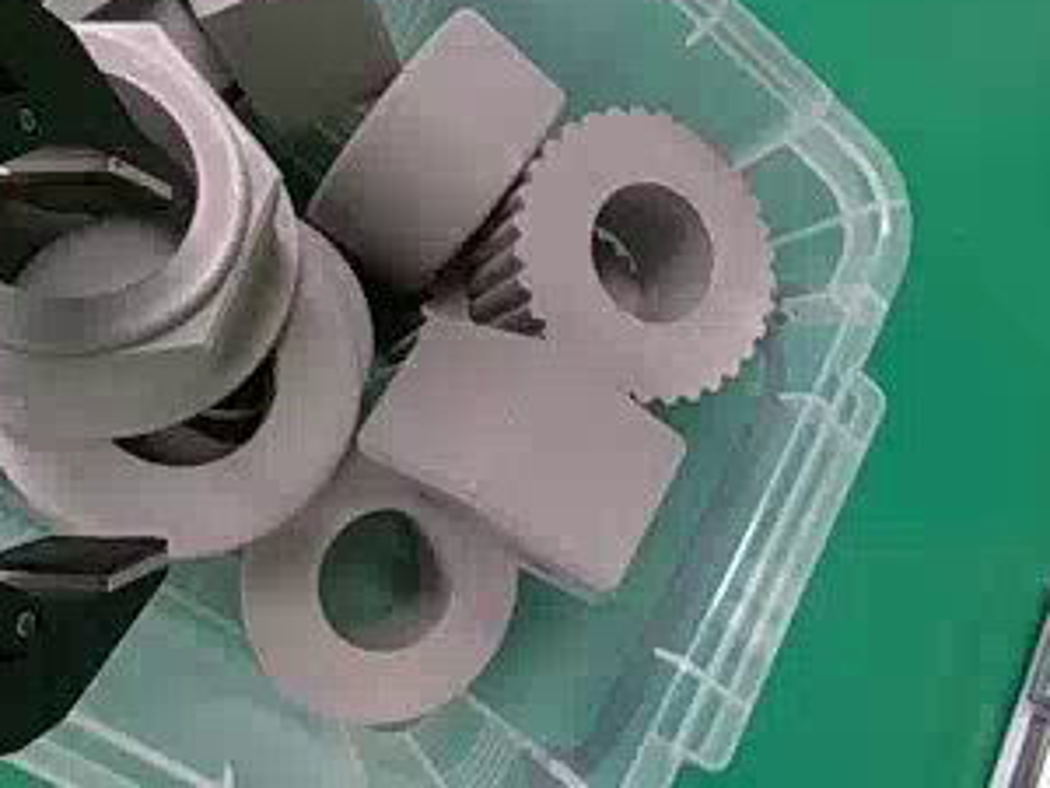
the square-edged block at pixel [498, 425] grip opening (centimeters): 4.8
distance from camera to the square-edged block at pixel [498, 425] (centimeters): 19.8
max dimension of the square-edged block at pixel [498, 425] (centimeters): 8.6
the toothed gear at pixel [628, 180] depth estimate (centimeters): 26.2
